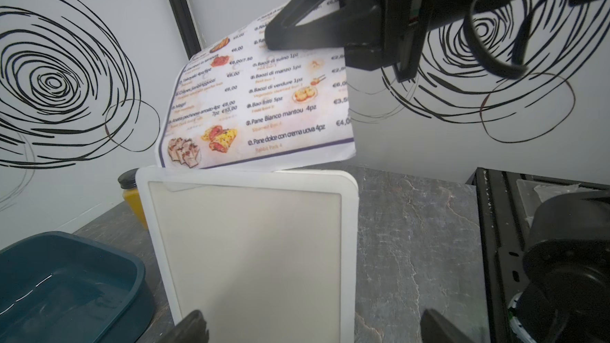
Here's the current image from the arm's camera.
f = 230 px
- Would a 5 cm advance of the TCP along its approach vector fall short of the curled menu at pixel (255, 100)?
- Yes
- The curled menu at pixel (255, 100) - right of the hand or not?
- No
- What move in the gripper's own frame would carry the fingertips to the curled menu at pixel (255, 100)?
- Left: 4.0 cm / up: 6.4 cm / forward: 10.6 cm
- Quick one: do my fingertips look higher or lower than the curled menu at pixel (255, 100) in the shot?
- Lower
